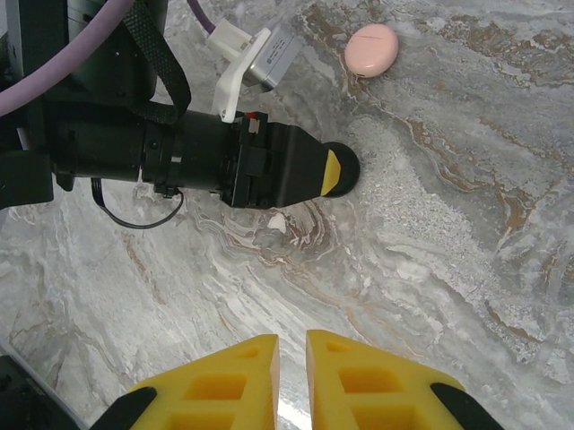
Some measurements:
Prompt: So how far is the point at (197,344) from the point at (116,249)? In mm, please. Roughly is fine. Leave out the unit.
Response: 179

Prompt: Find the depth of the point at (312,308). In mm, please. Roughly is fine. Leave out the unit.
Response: 309

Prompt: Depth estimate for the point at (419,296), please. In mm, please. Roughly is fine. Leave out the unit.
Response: 271

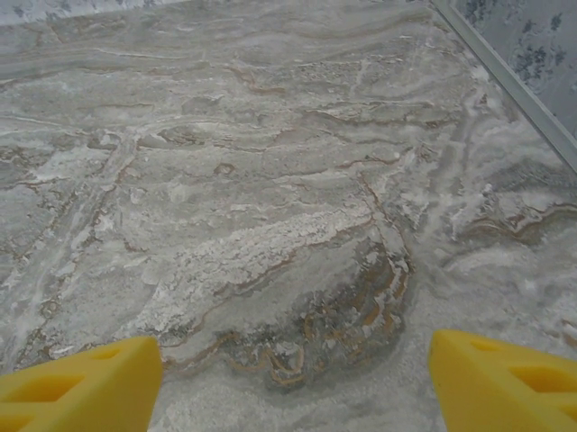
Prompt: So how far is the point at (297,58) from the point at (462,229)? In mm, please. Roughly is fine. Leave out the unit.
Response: 211

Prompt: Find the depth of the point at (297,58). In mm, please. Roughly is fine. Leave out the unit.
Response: 321

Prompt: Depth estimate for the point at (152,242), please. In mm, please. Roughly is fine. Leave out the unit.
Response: 221

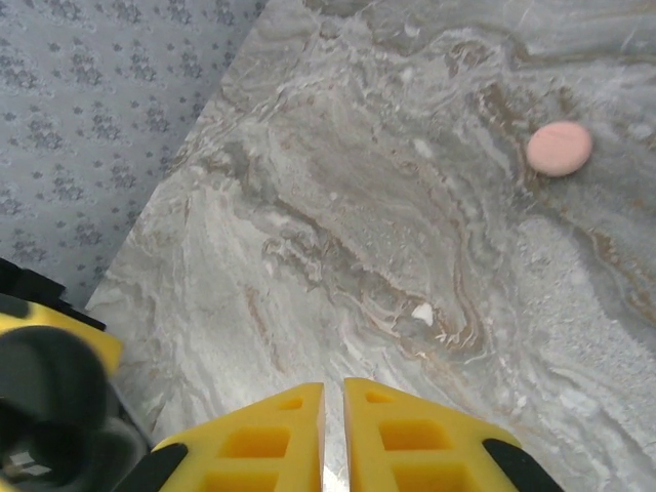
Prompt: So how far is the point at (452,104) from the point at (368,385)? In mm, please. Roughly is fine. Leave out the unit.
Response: 407

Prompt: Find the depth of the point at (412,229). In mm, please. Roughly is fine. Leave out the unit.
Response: 402

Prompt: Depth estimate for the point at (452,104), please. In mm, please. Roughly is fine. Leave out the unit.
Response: 428

